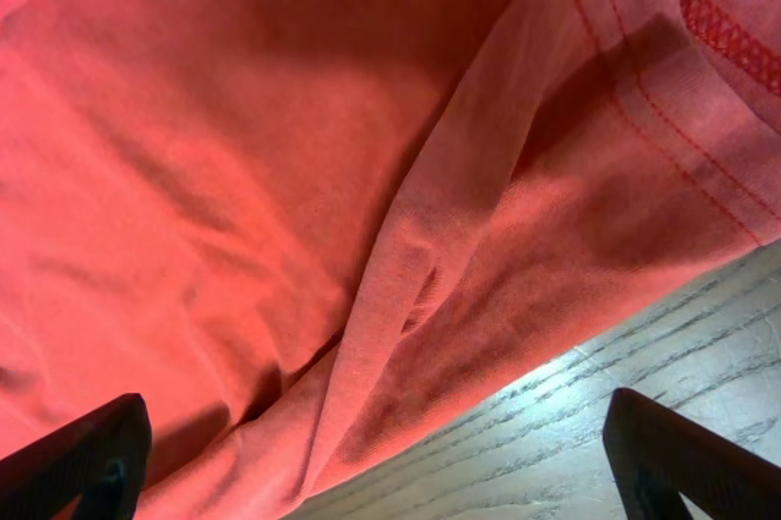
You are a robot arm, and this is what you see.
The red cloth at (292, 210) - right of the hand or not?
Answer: Nope
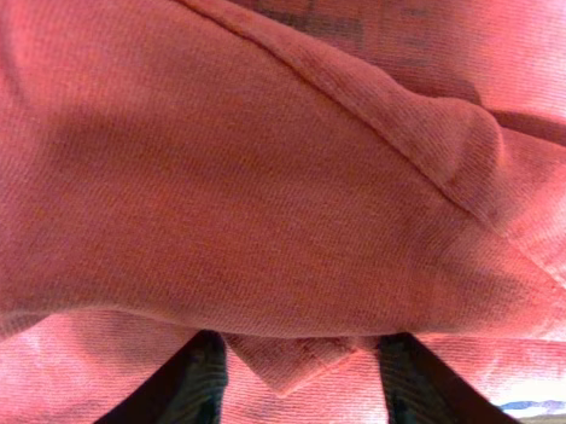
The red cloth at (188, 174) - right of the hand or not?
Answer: Nope
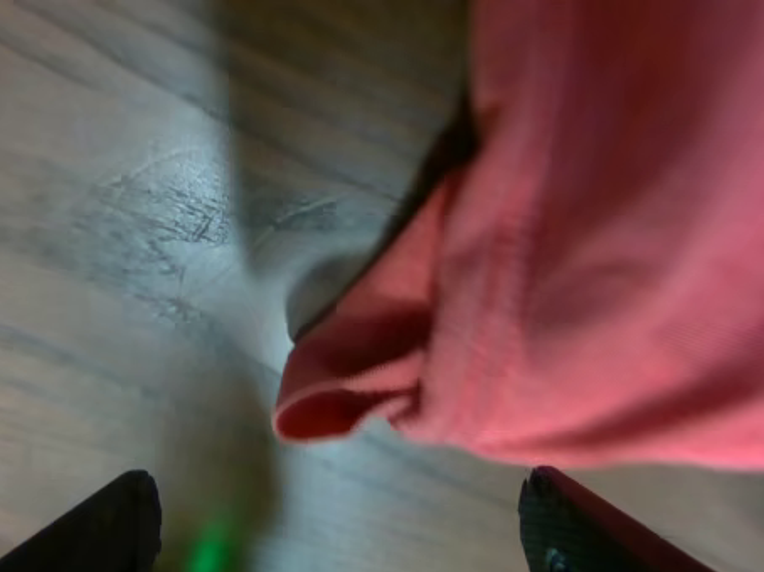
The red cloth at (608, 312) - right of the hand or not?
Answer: Yep
